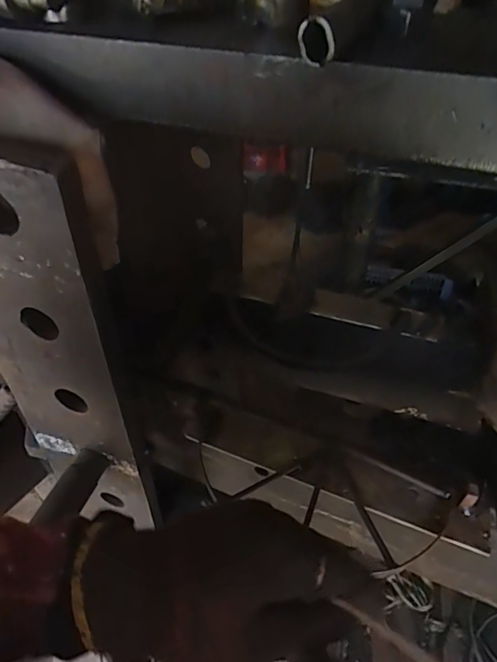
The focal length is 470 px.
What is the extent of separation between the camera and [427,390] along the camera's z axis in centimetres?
64.0

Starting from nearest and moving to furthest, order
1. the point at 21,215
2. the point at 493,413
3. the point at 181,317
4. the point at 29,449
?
the point at 21,215 → the point at 493,413 → the point at 29,449 → the point at 181,317

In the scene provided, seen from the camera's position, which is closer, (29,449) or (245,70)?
(245,70)

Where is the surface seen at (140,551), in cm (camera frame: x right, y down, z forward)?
(-6.1, 12.5, 26.5)

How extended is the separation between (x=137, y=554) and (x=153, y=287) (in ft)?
1.282

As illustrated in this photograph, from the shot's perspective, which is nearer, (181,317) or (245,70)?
(245,70)

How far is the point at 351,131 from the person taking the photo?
28.0 cm

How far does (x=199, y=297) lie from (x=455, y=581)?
0.446 metres

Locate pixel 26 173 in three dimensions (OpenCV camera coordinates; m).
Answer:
(-0.120, -0.085, 0.253)

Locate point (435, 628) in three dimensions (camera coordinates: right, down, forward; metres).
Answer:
(0.327, 0.521, 0.822)

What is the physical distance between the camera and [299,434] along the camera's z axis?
1.494 ft

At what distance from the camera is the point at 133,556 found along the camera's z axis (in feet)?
0.857

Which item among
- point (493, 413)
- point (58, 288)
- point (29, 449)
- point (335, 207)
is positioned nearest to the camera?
point (58, 288)

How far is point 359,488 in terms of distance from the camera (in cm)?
40.6

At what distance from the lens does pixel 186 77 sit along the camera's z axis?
0.273m

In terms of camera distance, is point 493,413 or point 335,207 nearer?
point 493,413

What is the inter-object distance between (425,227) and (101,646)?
77.38 inches

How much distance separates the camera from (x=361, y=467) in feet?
1.355

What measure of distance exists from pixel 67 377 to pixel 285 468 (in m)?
0.205

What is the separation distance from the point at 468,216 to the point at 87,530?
6.463 feet

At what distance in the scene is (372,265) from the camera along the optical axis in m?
2.030

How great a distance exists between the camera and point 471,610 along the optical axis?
2.723 feet

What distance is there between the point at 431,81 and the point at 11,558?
340mm
